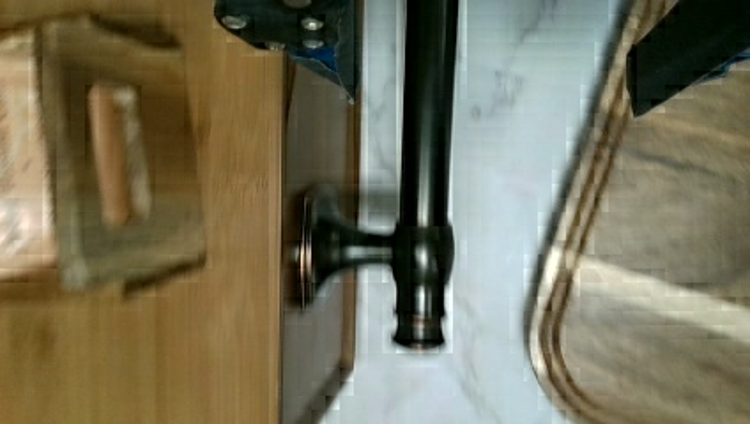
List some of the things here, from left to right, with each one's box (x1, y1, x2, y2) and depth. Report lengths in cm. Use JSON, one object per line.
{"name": "wooden drawer", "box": [0, 0, 357, 424], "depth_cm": 20.5}
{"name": "black metal drawer handle", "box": [297, 0, 458, 350], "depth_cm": 23.1}
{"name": "wooden tray", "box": [529, 2, 750, 424], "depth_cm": 28.3}

